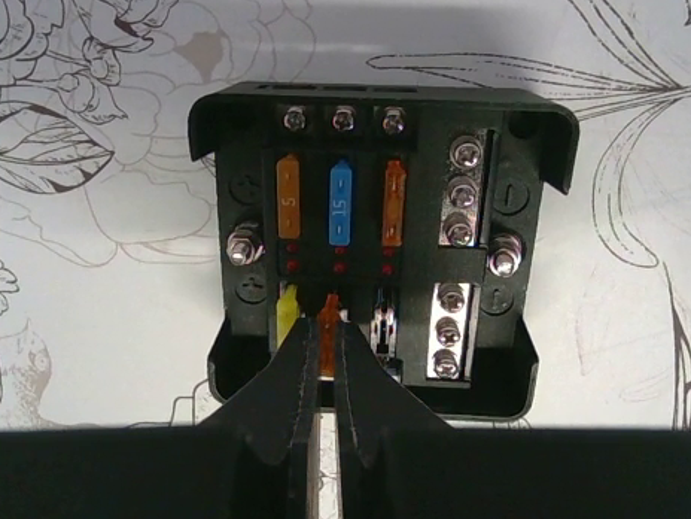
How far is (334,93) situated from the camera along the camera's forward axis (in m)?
0.14

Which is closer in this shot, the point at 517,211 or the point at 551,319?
the point at 517,211

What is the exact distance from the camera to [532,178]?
0.487ft

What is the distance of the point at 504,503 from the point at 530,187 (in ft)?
0.42

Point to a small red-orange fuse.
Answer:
[331, 322]

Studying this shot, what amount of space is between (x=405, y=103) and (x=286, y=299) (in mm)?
58

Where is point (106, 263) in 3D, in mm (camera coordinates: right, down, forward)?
(-76, 1, 184)

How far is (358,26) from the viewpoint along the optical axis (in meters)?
0.15

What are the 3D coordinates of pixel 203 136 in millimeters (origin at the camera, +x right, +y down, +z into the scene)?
(-34, -29, 139)

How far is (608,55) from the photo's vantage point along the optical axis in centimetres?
15.3

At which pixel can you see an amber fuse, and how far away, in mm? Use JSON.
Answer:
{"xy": [289, 197], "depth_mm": 143}

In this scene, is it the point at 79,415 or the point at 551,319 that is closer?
the point at 551,319

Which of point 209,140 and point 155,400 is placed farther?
point 155,400

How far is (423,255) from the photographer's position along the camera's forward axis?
0.492 ft

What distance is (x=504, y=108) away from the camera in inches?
5.10

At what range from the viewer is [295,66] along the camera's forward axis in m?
0.16

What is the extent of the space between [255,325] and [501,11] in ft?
0.35

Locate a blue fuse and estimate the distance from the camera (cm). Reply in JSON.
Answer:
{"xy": [338, 205], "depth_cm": 14.1}

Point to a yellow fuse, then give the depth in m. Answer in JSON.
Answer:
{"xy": [286, 310], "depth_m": 0.153}

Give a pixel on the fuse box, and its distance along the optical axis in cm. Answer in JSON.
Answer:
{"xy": [514, 224], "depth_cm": 15.5}

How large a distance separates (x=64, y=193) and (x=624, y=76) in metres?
0.16

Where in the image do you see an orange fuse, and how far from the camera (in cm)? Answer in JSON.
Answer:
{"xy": [395, 202], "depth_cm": 14.2}

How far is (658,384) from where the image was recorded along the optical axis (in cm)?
19.1
